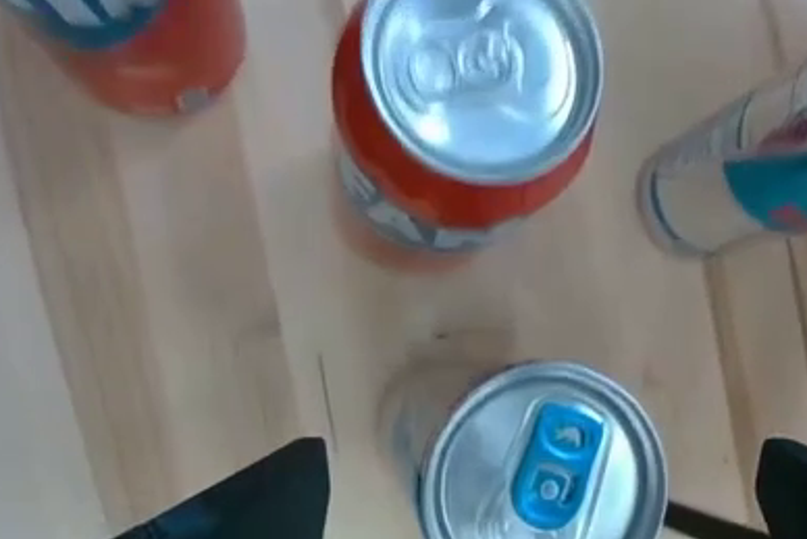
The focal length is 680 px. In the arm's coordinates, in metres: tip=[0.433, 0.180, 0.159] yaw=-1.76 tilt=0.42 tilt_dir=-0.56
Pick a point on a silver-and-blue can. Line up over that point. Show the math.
Silver-and-blue can: at (543, 485)
Spot straight below the gripper: (528, 453)
Offset right in the image ≈ 0.003 m
Offset up in the image ≈ -0.006 m
Image right, in the arm's axes = (cos(yaw), sin(yaw)) = (cos(-1.76), sin(-1.76)) = (-0.188, -0.982)
Image up, in the arm's axes = (-sin(yaw), cos(yaw)) = (0.982, -0.188)
Move = offset right × image right + offset up × image up = 0.003 × (-0.188, -0.982) + (-0.006) × (0.982, -0.188) = (-0.006, -0.002) m
Goal = tip + move = (0.433, 0.180) + (-0.006, -0.002) = (0.427, 0.178) m
Length of the move = √((-0.006)² + (-0.002)²) = 0.006 m
Already lined up (within 0.02 m)? 0.006 < 0.02, so yes
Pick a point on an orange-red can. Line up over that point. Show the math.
Orange-red can: at (466, 115)
Spot straight below the gripper: (528, 453)
Offset right in the image ≈ -0.012 m
Offset up in the image ≈ 0.071 m
Image right, in the arm's axes = (cos(yaw), sin(yaw)) = (cos(-1.76), sin(-1.76)) = (-0.188, -0.982)
Image up, in the arm's axes = (-sin(yaw), cos(yaw)) = (0.982, -0.188)
Move = offset right × image right + offset up × image up = -0.012 × (-0.188, -0.982) + 0.071 × (0.982, -0.188) = (0.072, -0.002) m
Goal = tip + move = (0.433, 0.180) + (0.072, -0.002) = (0.505, 0.178) m
Length of the move = √(0.072² + (-0.002)²) = 0.072 m
Already lined up (within 0.02 m)? 0.072 ≥ 0.02, so no
